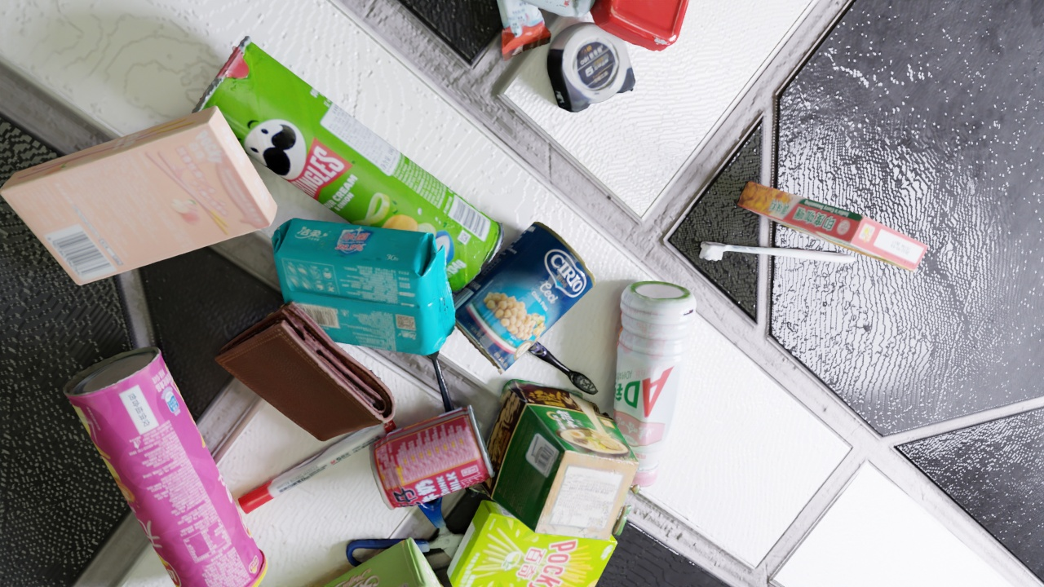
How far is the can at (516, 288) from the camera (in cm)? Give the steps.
Edges: (471, 342), (570, 246)
Actual size across the view ≈ 11.6 cm
Size in pixels = √((570 - 471)² + (342 - 246)²) = 138 px
Focal length ≈ 750 px
Distance from the camera = focal length · actual size / size in pixels = 750 · 11.6 / 138 = 63.0 cm
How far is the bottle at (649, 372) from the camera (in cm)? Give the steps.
Edges: (658, 281), (644, 487)
Actual size across the view ≈ 19.5 cm
Size in pixels = √((658 - 644)² + (487 - 281)²) = 206 px
Distance from the camera = focal length · actual size / size in pixels = 750 · 19.5 / 206 = 71.0 cm
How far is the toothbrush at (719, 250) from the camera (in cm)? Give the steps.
Edges: (699, 250), (853, 262)
Actual size across the view ≈ 15.3 cm
Size in pixels = √((853 - 699)² + (262 - 250)²) = 154 px
Distance from the camera = focal length · actual size / size in pixels = 750 · 15.3 / 154 = 74.5 cm
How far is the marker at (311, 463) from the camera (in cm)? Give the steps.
Edges: (241, 507), (383, 425)
Actual size across the view ≈ 14.3 cm
Size in pixels = √((383 - 241)² + (507 - 425)²) = 164 px
Distance from the camera = focal length · actual size / size in pixels = 750 · 14.3 / 164 = 65.4 cm
